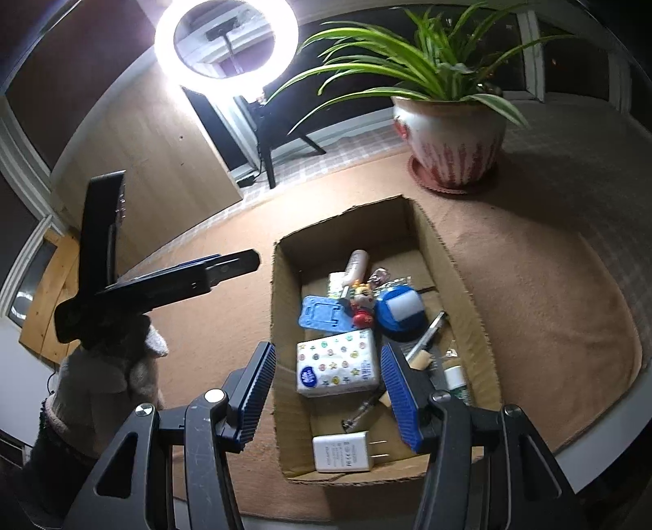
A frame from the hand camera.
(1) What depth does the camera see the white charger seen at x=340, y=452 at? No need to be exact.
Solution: The white charger seen at x=340, y=452 sits about 7 in away.
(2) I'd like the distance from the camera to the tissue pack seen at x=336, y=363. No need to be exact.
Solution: The depth is 9 in.
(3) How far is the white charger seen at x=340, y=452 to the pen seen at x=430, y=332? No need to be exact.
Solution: That's roughly 5 in.
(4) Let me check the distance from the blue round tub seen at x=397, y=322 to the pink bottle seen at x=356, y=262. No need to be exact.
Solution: Best guess: 3 in.
